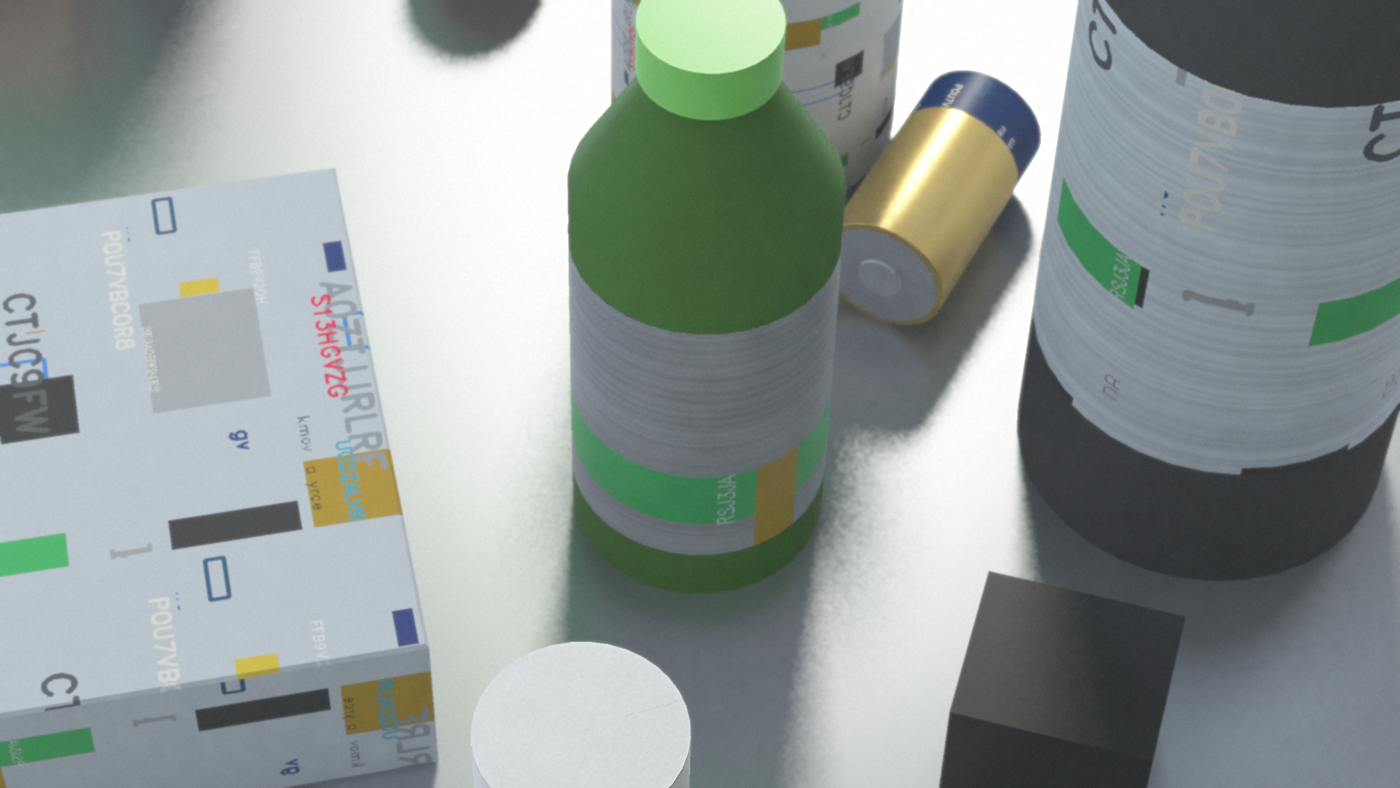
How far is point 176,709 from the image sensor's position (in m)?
0.668

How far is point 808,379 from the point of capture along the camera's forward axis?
69.4 cm

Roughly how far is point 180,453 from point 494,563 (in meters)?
0.081

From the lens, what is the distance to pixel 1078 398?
2.357 ft

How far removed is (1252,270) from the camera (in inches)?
25.94

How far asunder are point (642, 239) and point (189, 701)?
0.136 m

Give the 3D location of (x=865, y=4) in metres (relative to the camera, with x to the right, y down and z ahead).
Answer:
(0.040, -0.094, 0.765)

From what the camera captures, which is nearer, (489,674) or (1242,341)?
(1242,341)

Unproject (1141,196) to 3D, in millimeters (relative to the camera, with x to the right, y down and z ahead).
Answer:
(91, -41, 660)

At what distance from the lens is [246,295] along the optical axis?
73.2 cm

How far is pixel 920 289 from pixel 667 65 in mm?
162

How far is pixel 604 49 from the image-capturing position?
33.48 inches

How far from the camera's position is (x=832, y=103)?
2.572 ft

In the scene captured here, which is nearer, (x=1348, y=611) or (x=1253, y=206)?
(x=1253, y=206)

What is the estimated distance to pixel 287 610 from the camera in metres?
0.676

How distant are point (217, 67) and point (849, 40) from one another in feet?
0.588

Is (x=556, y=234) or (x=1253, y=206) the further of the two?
(x=556, y=234)
